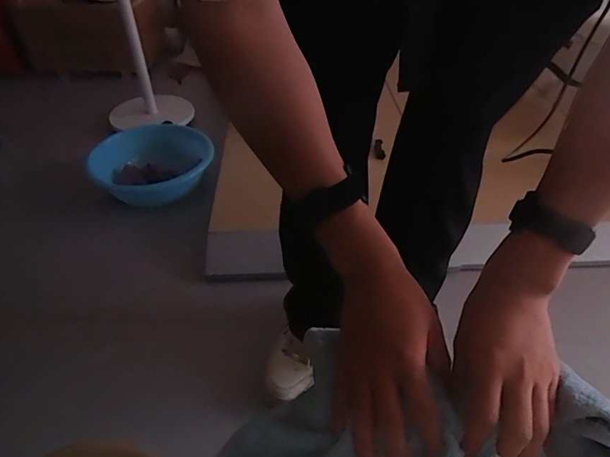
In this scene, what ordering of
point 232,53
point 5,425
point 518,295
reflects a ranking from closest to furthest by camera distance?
point 232,53 → point 518,295 → point 5,425

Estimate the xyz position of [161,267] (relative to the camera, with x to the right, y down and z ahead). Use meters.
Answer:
(-0.365, 0.099, 1.047)

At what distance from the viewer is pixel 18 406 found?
89.3cm

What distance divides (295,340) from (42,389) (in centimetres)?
60.0

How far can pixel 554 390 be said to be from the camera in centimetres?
30.7

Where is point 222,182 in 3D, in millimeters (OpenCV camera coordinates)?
(-213, -118, 1060)

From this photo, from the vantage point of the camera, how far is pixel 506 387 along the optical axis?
29.5 cm

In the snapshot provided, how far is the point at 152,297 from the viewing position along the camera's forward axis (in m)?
1.039

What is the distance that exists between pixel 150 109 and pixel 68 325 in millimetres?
811

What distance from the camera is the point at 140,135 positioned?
3.933 feet

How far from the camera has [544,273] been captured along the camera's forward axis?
32.2cm

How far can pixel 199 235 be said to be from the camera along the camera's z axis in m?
1.106

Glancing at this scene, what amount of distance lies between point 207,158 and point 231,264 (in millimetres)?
315

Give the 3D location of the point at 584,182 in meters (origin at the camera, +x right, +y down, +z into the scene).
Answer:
(0.214, -0.035, 0.310)

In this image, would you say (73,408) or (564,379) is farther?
(73,408)

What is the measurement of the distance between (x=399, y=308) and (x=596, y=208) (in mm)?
167

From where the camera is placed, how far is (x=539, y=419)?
28.9 centimetres

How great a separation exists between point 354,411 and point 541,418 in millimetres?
134

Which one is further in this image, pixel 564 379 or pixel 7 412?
pixel 7 412

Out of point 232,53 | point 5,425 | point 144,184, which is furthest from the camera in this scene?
point 144,184

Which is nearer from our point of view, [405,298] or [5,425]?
[405,298]

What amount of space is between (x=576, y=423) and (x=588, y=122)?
223 mm

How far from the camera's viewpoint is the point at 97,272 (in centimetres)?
95.3
